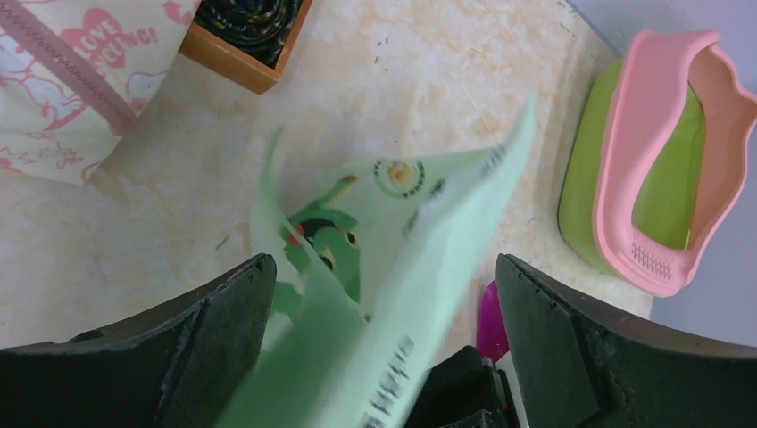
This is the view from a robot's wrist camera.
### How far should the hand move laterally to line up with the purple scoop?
right: 13.1 centimetres

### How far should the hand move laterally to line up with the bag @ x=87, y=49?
left: 16.9 centimetres

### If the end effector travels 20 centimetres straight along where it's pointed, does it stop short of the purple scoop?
nope

